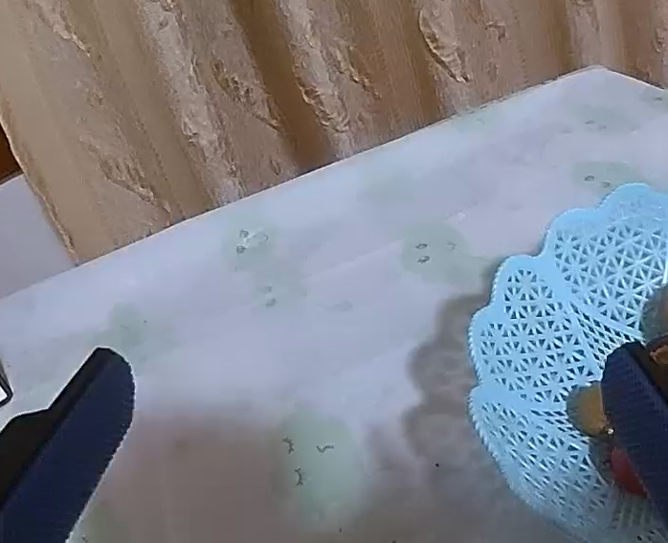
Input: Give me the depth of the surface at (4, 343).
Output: ~43.4 centimetres
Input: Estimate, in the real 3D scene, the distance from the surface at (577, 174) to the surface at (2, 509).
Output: ~40.4 centimetres
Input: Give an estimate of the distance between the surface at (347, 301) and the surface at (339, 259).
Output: ~4.6 centimetres
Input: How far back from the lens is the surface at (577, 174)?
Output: ~39.1 centimetres
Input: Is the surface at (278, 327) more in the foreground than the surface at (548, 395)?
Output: no
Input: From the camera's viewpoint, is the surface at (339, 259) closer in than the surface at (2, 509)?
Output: no
